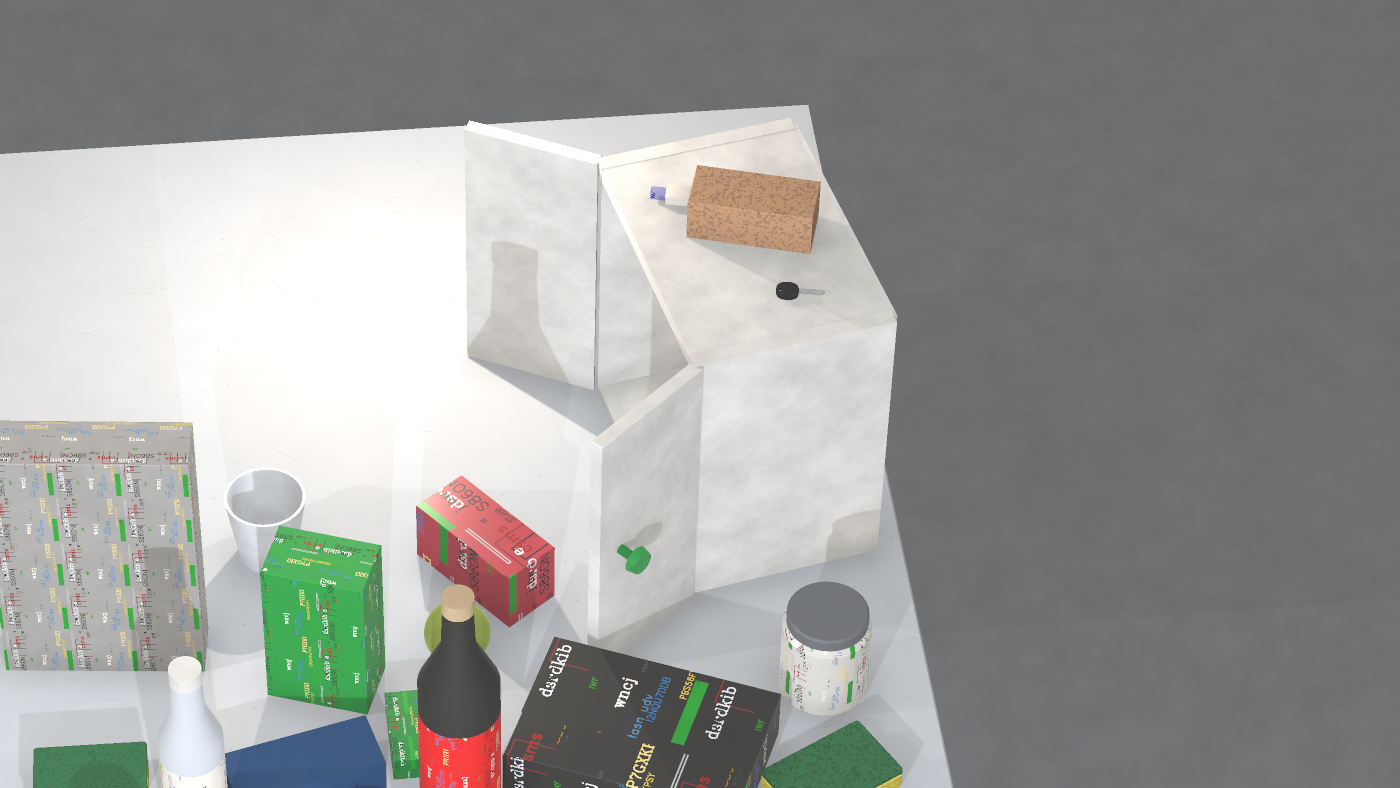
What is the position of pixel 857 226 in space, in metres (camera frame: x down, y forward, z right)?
(-0.227, 5.903, 0.214)

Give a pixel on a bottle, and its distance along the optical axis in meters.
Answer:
(459, 704), 3.923 meters

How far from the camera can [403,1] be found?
6.201 meters

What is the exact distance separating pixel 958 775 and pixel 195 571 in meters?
1.418

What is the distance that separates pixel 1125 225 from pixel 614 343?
1.650 meters

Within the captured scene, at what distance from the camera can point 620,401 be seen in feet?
14.579

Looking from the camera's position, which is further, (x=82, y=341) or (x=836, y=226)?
(x=82, y=341)

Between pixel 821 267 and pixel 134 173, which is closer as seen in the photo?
pixel 821 267

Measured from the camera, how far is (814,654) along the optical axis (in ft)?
13.499

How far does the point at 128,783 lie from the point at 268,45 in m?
2.242

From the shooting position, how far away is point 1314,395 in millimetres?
5703

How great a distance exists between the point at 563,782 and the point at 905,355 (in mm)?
1767

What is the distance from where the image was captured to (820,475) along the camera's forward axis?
4.225m

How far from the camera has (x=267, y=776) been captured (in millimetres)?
4055

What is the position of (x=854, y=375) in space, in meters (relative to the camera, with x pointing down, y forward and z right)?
(-0.018, 4.138, 0.147)

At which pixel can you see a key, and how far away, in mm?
(794, 291), 4126 mm

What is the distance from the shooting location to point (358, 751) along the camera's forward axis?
4.079 metres

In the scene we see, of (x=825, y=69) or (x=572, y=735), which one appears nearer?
(x=572, y=735)

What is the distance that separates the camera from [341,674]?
4.130 meters
